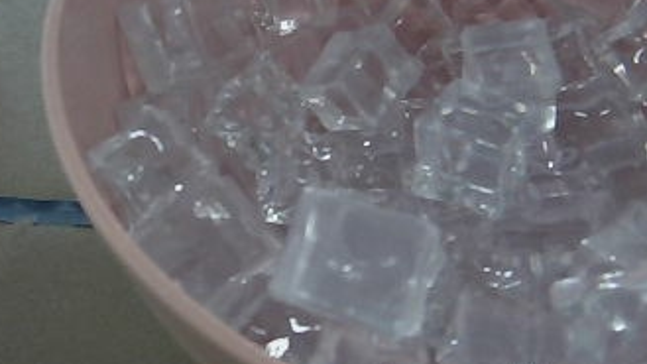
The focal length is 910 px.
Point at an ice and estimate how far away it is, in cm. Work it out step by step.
Pixel: (360, 262)
Edges: (288, 236), (428, 284)
Apparent size = sqrt((428 - 288)^2 + (284 - 236)^2) = 148 px
Real size ≈ 2.6 cm
Depth = focal length * real size / apparent size = 910 * 2.6 / 148 = 16.0 cm
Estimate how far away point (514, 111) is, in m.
0.220
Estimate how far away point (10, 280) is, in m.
0.267
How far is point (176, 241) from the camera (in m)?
0.182
